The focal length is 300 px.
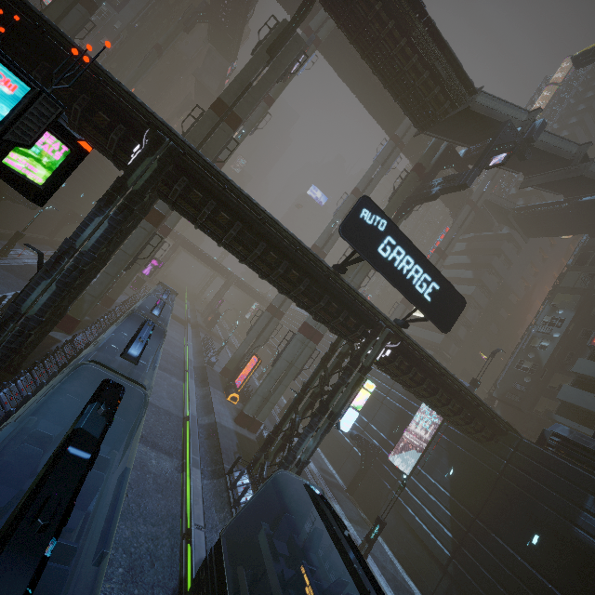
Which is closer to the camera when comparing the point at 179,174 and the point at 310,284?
the point at 179,174

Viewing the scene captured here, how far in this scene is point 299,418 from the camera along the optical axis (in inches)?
667

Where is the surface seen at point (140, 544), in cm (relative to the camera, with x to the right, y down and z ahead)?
(-593, 935, 1127)

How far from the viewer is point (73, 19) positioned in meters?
25.8

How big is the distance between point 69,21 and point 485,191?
2062 inches

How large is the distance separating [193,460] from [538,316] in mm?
38744

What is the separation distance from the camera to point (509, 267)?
47719 millimetres

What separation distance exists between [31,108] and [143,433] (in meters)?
18.0

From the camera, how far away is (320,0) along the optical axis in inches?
796

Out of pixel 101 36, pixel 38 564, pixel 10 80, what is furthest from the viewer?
pixel 101 36

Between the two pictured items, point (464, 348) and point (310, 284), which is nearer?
point (310, 284)

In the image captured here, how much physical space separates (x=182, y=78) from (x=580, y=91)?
278 feet

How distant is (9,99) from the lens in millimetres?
3689

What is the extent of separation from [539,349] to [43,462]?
137 ft

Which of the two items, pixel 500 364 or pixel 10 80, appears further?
pixel 500 364

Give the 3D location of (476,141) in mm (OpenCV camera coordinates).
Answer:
(16120, -14026, 26797)

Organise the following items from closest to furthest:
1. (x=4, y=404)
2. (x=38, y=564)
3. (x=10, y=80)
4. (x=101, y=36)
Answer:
(x=38, y=564), (x=10, y=80), (x=4, y=404), (x=101, y=36)

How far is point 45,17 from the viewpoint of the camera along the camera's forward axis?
9.06m

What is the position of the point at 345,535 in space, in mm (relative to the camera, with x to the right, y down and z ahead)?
(1242, 6163, 7719)

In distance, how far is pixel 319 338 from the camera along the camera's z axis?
25875mm

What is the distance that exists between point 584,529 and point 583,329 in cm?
2470

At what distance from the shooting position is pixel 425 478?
22.9 metres

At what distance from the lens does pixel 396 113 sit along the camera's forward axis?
40.6 meters
